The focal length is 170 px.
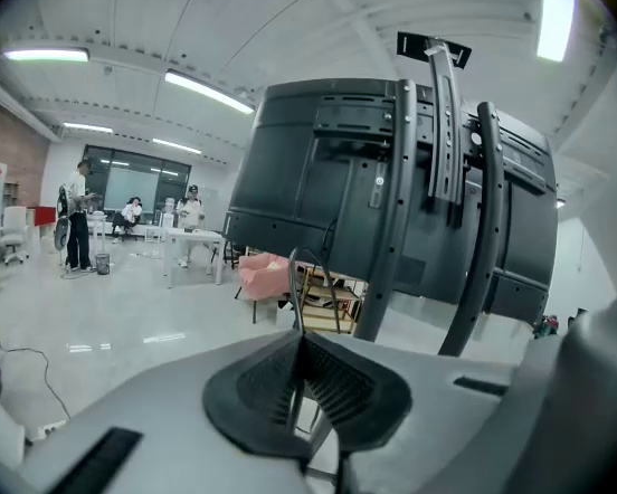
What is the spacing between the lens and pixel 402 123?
28.6 centimetres

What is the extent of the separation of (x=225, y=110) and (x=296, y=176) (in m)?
3.17

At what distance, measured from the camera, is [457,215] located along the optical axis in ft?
1.09

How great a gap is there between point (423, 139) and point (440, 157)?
59mm

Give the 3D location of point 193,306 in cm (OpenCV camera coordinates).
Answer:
(-133.3, 69.6, 167.4)

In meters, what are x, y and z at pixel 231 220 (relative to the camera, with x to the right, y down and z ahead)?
(-0.261, -0.091, 0.545)

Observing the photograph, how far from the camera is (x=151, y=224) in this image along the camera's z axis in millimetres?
3924

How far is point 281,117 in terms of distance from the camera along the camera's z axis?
517mm

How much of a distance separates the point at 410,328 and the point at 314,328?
4.279 ft

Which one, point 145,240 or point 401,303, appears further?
point 145,240

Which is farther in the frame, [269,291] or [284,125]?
[269,291]

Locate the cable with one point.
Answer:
[292, 269]

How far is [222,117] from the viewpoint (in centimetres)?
254.3

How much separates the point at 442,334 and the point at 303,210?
2383mm

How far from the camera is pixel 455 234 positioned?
0.34 m

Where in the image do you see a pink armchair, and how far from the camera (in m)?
(265,272), 1.716 m

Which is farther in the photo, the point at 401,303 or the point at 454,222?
the point at 401,303

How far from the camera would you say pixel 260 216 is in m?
0.52

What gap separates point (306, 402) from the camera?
88.1cm
